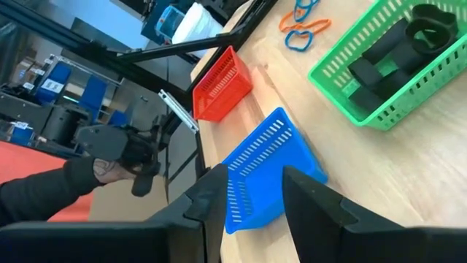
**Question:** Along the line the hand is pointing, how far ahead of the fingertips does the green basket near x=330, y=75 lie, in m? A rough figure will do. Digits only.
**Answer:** 0.22

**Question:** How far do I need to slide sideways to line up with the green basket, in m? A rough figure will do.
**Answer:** right: 0.11

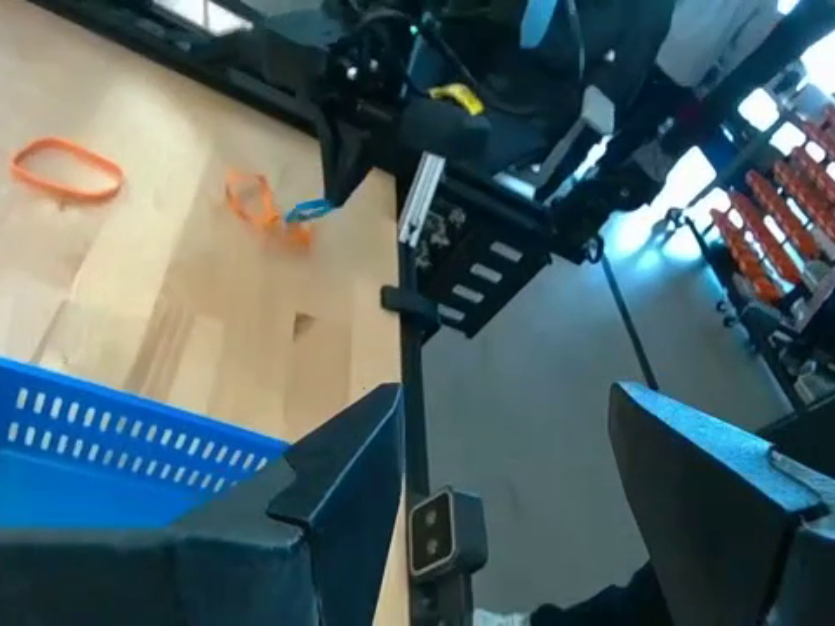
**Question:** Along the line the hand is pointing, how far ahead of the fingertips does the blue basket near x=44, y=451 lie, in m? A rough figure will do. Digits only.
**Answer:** 0.14

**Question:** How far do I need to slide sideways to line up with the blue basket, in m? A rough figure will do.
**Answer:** left: 0.21

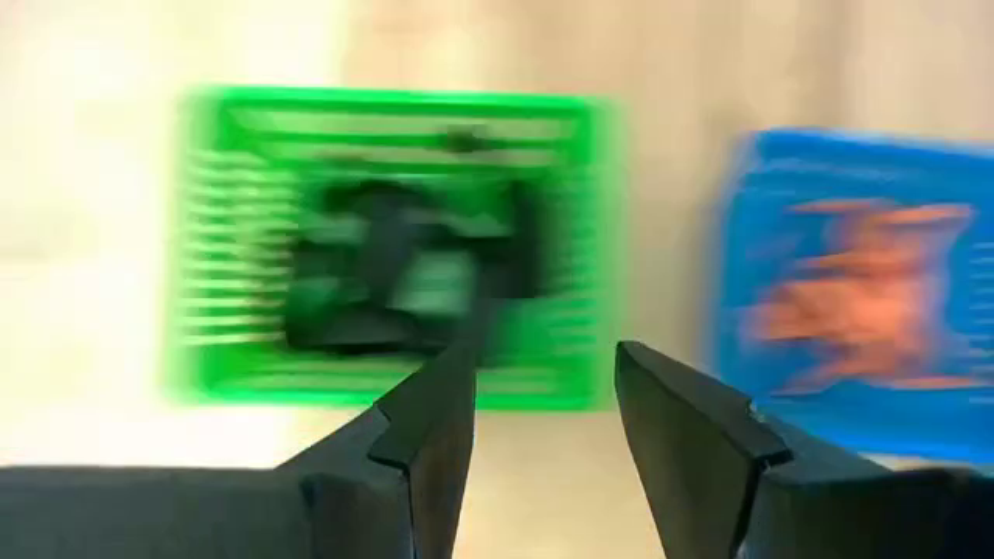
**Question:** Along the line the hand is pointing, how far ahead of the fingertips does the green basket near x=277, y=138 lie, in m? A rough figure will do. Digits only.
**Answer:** 0.11

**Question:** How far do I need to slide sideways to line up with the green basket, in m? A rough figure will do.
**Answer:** left: 0.10

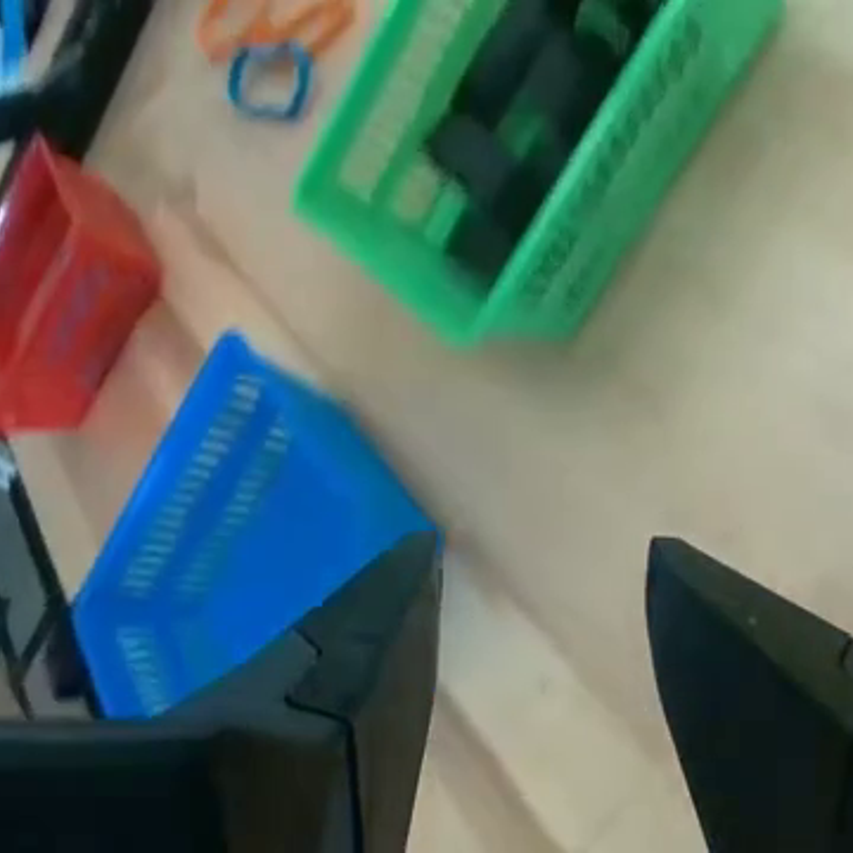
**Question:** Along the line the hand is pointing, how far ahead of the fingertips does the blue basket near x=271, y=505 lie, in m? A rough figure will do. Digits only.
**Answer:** 0.21

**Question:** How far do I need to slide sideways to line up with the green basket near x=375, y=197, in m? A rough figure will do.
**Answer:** left: 0.05

